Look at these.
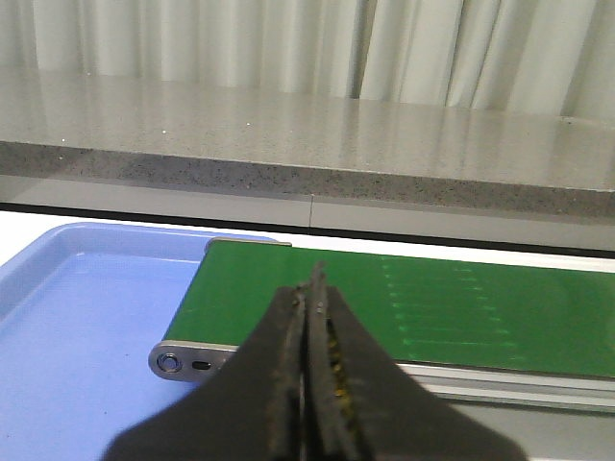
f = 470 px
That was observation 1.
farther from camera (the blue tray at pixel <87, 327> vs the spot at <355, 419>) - the blue tray at pixel <87, 327>
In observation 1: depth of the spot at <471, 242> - 646 millimeters
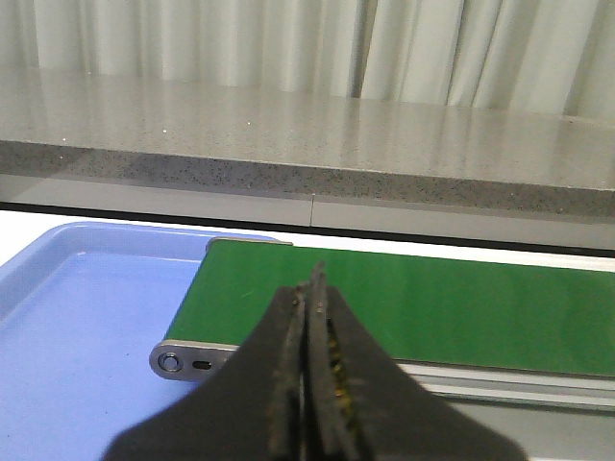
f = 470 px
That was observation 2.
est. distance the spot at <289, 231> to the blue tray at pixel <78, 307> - 285 millimeters
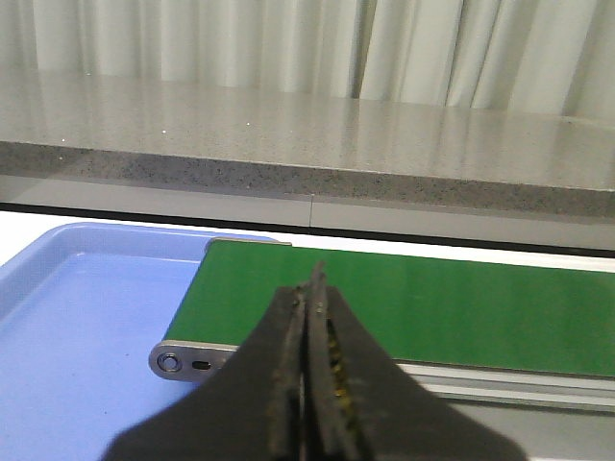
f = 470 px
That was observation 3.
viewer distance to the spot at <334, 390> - 76 millimeters
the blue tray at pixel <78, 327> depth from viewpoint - 408 millimeters
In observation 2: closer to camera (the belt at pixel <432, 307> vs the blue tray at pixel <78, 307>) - the belt
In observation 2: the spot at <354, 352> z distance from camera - 84 millimeters
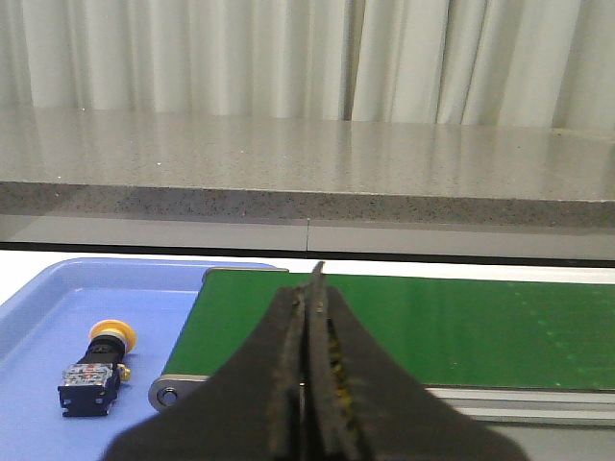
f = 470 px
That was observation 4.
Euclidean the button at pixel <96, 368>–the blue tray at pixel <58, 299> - 169 millimeters
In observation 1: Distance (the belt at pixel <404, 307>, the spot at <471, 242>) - 320 millimeters
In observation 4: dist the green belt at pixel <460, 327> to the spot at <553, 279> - 297 millimeters
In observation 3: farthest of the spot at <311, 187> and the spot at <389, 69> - the spot at <389, 69>
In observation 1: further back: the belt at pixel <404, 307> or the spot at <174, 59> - the spot at <174, 59>
